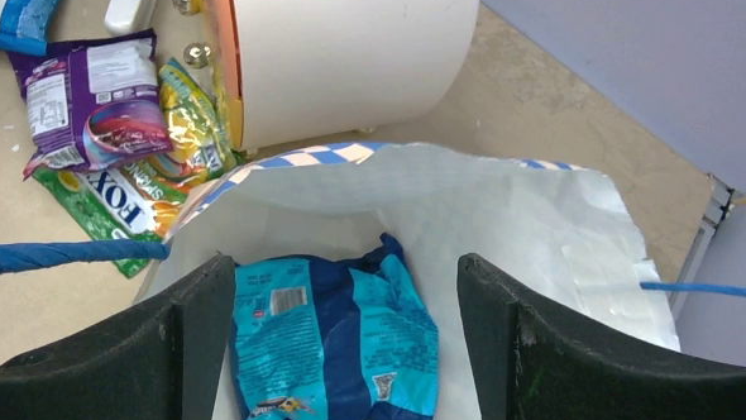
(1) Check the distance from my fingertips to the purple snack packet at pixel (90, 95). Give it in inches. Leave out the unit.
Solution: 15
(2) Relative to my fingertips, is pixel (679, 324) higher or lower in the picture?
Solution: lower
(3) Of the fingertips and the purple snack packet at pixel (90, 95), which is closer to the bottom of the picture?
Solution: the fingertips
